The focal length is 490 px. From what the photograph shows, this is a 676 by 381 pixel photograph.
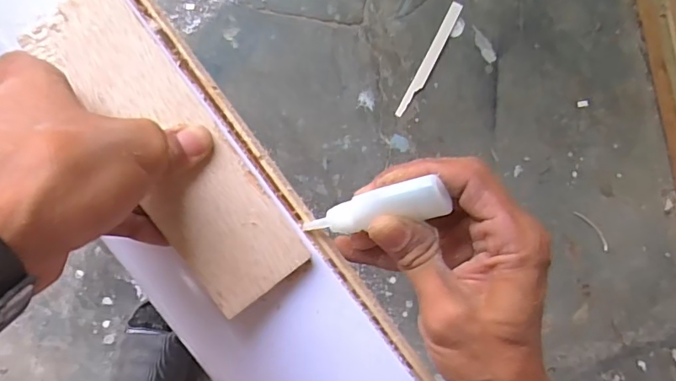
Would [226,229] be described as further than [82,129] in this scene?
Yes

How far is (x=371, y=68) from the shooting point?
35.43 inches

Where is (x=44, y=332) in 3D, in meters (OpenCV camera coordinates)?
(-0.496, 0.239, 0.839)

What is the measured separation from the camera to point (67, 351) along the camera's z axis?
0.83 m

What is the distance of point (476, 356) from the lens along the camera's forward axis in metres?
0.23

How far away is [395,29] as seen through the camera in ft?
2.97

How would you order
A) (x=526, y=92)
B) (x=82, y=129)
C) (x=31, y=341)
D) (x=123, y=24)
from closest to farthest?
(x=82, y=129) → (x=123, y=24) → (x=31, y=341) → (x=526, y=92)

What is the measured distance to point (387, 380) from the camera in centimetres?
28.2

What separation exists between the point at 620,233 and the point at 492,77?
403 millimetres

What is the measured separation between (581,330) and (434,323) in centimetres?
87.9

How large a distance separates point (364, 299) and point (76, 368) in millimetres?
759

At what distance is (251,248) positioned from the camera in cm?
25.9

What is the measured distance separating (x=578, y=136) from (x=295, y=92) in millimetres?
562

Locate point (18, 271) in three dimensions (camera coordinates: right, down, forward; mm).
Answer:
(-102, 26, 158)

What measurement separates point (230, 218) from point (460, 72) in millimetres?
761

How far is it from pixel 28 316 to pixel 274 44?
2.061ft

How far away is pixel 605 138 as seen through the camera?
971 mm

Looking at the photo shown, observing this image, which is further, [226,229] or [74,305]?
[74,305]

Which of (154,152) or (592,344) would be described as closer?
(154,152)

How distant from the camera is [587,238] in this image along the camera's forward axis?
3.159 feet

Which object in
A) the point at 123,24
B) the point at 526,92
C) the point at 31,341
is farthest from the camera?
the point at 526,92

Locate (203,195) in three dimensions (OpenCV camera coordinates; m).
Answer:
(-0.070, 0.003, 0.255)

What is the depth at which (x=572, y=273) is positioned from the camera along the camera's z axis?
96.9cm
